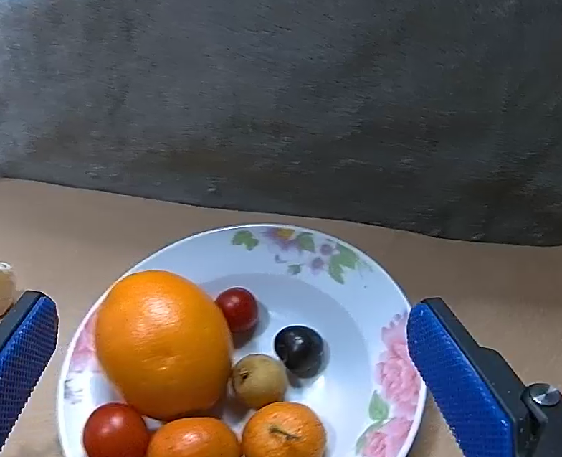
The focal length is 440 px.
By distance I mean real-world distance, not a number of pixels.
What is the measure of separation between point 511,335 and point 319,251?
0.117 meters

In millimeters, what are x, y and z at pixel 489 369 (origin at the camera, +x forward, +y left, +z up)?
(83, -44, -30)

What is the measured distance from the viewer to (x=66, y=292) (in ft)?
0.898

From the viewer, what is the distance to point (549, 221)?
22.8 cm

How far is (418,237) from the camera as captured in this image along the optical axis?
0.885 ft

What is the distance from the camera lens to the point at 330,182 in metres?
0.259

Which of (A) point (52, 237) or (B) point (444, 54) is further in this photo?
(A) point (52, 237)

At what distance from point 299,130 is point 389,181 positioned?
5.9cm

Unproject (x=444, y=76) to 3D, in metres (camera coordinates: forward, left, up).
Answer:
(0.186, -0.077, 0.068)

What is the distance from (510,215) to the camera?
0.773ft

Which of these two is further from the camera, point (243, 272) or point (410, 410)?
point (243, 272)

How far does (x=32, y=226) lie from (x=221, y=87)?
0.211 metres

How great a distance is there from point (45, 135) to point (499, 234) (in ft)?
1.090

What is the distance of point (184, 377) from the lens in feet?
0.574

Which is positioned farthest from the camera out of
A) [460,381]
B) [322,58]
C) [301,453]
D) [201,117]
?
[201,117]

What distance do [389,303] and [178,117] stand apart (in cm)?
15.9

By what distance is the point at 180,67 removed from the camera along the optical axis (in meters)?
0.225

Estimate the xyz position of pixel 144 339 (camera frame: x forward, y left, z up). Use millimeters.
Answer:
(176, 56, -48)

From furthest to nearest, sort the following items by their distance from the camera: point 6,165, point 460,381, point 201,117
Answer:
1. point 6,165
2. point 201,117
3. point 460,381

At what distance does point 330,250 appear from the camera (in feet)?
0.767

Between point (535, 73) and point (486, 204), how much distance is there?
0.087 meters

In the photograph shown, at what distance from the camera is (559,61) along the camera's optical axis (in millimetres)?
159

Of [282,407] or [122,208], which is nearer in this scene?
[282,407]
